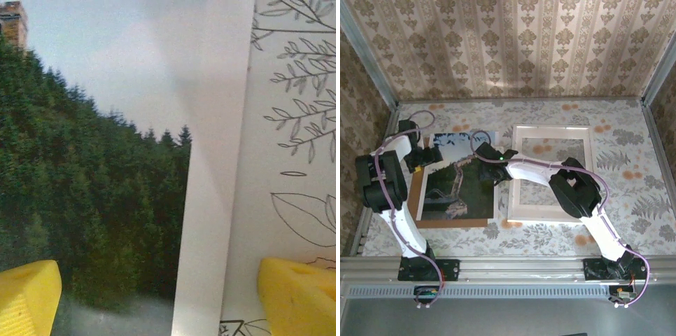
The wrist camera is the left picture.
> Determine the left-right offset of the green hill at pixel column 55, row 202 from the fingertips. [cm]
left 4.1
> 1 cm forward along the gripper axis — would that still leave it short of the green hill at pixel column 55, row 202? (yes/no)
Yes
